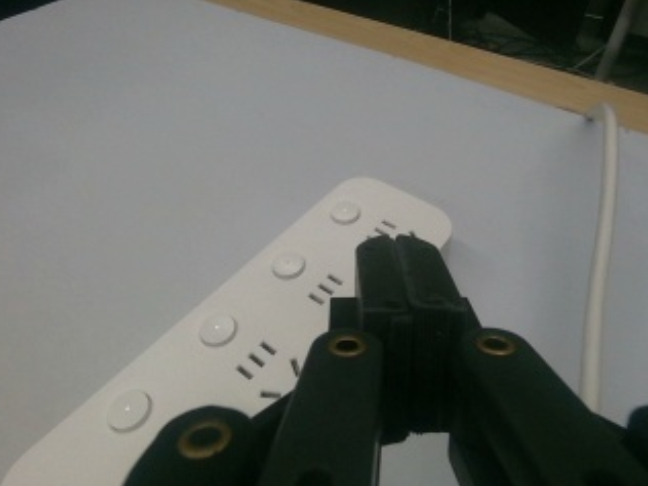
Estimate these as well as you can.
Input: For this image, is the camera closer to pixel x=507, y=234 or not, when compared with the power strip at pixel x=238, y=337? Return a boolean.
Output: False
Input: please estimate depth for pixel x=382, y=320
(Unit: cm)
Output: I'd say 7.7 centimetres.
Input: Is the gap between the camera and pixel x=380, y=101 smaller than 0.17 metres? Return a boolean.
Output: False
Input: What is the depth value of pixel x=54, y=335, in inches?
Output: Somewhere near 8.9 inches.
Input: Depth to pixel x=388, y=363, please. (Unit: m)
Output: The camera is 0.077 metres from pixel x=388, y=363.
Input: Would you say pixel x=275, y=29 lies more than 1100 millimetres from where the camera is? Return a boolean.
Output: False
